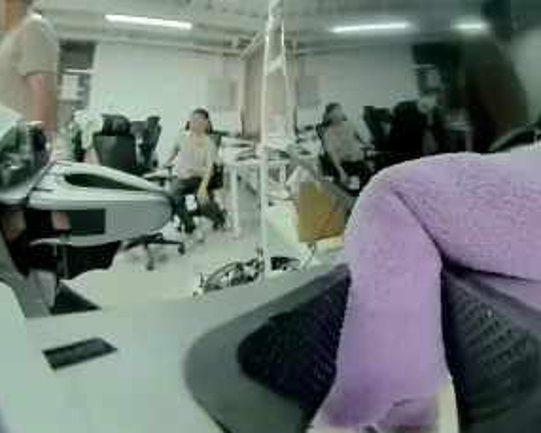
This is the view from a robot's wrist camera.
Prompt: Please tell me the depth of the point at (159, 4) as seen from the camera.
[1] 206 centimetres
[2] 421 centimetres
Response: 2

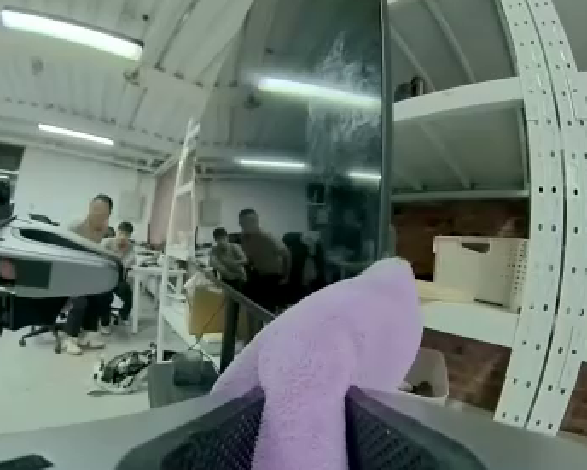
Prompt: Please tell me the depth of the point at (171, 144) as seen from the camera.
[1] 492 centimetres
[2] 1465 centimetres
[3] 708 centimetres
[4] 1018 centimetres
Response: 1

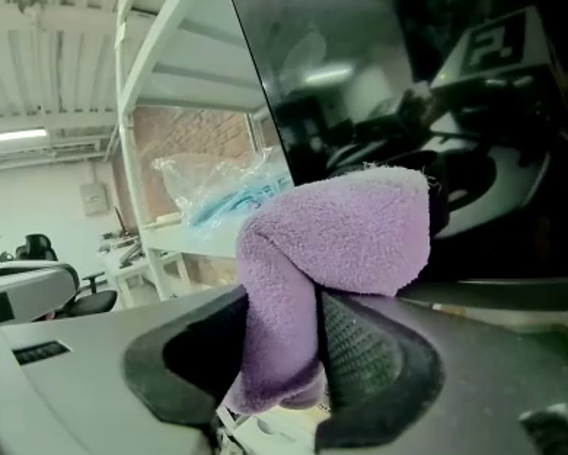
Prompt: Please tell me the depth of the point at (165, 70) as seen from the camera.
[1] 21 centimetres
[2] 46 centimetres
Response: 2

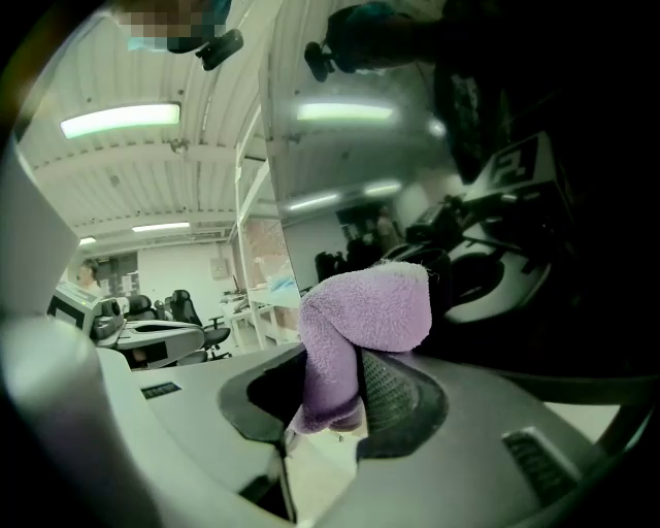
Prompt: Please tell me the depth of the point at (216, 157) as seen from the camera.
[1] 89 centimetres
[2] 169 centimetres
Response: 2

